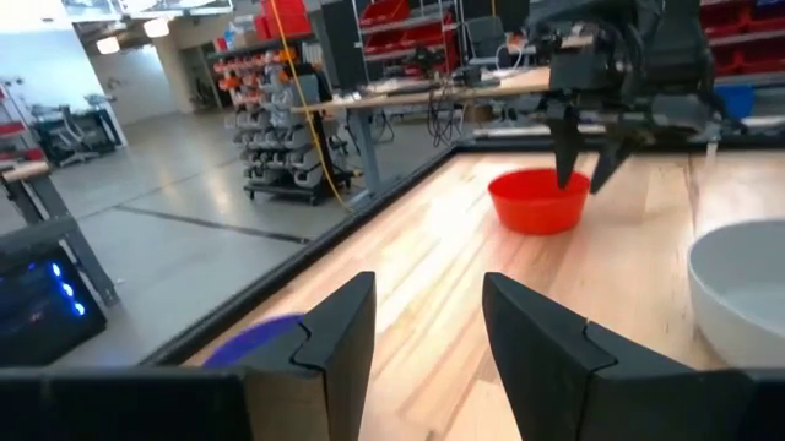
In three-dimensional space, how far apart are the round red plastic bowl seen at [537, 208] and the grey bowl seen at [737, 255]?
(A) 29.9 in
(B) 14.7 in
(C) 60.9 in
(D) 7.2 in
(D)

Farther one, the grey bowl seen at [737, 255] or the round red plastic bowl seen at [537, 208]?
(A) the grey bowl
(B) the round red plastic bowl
(B)

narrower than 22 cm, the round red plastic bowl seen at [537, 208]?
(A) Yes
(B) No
(A)

